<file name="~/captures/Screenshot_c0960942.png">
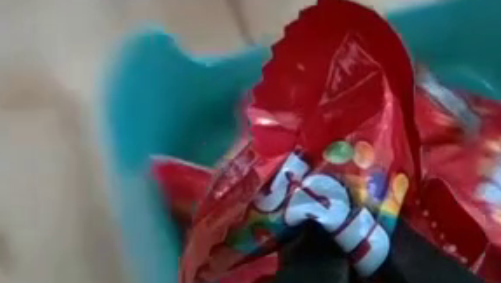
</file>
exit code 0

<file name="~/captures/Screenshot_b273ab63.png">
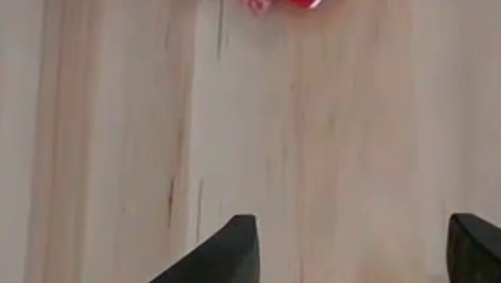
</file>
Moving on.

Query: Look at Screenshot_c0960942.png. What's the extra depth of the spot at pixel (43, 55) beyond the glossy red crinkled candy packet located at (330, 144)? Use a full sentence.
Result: Subtracting the depth of the glossy red crinkled candy packet located at (330, 144) from that of the spot at pixel (43, 55) gives 206 mm.
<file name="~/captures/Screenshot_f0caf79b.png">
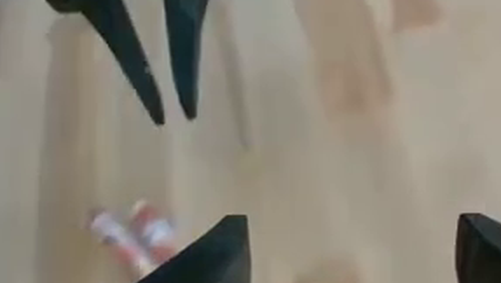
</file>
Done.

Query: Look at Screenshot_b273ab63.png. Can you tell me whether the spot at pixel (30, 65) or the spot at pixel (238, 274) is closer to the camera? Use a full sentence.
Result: Comparing how far the spot at pixel (30, 65) and the spot at pixel (238, 274) are from the camera, the nearer is the spot at pixel (238, 274).
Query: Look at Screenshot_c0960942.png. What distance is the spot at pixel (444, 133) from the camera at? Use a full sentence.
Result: Measured from the camera, the spot at pixel (444, 133) is 244 mm away.
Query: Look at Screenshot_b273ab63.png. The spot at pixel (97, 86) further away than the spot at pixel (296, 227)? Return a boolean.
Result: true
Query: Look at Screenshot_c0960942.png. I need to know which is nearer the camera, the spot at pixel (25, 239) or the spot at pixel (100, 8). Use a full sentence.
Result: Of the spot at pixel (25, 239) and the spot at pixel (100, 8), the shallower in depth is the spot at pixel (25, 239).
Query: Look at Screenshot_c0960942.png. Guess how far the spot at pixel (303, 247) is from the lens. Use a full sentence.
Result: The spot at pixel (303, 247) lies at roughly 88 mm from the camera.
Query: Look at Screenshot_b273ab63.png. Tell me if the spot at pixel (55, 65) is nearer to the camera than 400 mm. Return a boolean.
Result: true
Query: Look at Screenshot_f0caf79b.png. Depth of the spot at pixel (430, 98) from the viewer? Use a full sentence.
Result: The z-distance from the camera to the spot at pixel (430, 98) is 306 mm.
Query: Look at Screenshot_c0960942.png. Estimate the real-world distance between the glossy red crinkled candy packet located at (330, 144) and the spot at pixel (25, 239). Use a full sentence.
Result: The segment joining the glossy red crinkled candy packet located at (330, 144) and the spot at pixel (25, 239) has a length of 201 mm.
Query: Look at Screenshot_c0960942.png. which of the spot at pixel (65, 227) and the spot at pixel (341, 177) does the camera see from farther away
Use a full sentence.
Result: Of the spot at pixel (65, 227) and the spot at pixel (341, 177), the one with the larger depth is the spot at pixel (65, 227).
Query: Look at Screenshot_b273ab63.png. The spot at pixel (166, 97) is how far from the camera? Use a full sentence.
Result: The spot at pixel (166, 97) lies at roughly 238 mm from the camera.
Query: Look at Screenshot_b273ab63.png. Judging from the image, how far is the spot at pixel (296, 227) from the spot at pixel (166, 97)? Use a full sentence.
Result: The segment joining the spot at pixel (296, 227) and the spot at pixel (166, 97) has a length of 77 mm.
